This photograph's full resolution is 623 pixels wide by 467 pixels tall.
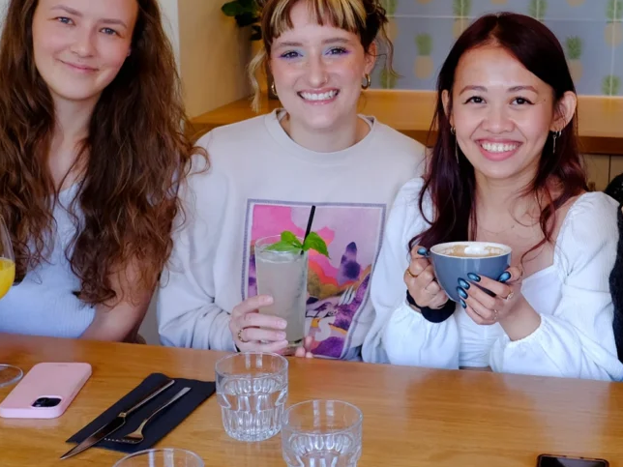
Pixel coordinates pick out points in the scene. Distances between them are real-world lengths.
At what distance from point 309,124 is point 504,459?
0.93 m

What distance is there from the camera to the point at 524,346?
1.50m

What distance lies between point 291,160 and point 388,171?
0.64 ft

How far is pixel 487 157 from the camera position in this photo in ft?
5.40

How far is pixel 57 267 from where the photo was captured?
6.45ft

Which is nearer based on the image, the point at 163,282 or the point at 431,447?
the point at 431,447

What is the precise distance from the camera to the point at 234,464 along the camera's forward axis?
3.83ft

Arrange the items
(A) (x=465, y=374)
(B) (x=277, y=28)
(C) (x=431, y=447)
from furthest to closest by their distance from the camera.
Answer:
(B) (x=277, y=28), (A) (x=465, y=374), (C) (x=431, y=447)

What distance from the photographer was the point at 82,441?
4.05 ft

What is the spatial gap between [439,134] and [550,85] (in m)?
0.23

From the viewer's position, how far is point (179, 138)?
2004 millimetres

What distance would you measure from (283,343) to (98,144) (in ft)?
2.16

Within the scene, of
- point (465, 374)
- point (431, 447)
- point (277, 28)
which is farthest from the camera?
point (277, 28)

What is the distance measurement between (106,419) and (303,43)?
0.88m

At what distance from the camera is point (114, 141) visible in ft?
6.43

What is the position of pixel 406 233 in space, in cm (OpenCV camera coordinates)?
(18, 0, 179)

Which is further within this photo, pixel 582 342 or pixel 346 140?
pixel 346 140

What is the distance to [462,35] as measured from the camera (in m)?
1.74

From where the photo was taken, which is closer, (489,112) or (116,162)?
(489,112)

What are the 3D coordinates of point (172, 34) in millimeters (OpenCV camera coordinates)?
(-392, -569, 2823)

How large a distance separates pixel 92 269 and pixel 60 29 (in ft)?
1.50

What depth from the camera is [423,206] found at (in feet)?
5.86

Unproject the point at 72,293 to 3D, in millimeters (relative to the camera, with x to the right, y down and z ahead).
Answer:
(-464, 117, 1978)
